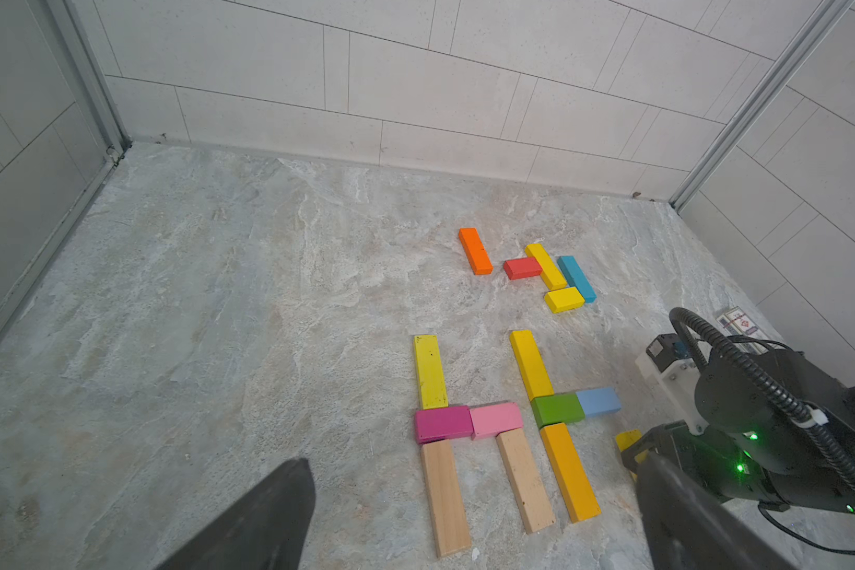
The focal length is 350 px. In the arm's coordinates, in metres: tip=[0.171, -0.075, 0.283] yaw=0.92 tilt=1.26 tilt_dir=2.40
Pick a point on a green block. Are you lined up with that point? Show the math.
Green block: pixel (558, 409)
Where the gripper would land if lowered straight down: below the image
Error right in the image ≈ 0.178 m
Error up in the image ≈ 0.152 m
Image right, in the arm's axes = (cos(yaw), sin(yaw)) = (cos(0.92), sin(0.92)) = (0.606, 0.796)
Image up, in the arm's axes = (-sin(yaw), cos(yaw)) = (-0.796, 0.606)
Move = error right × image right + error up × image up = 0.178 × (0.606, 0.796) + 0.152 × (-0.796, 0.606) = (-0.013, 0.234) m
New position = tip + move = (0.171, -0.075) + (-0.013, 0.234) = (0.158, 0.159) m
Length of the move = √((-0.013)² + 0.234²) = 0.234 m
Lined up (within 0.02 m)? 0.234 ≥ 0.02, so no
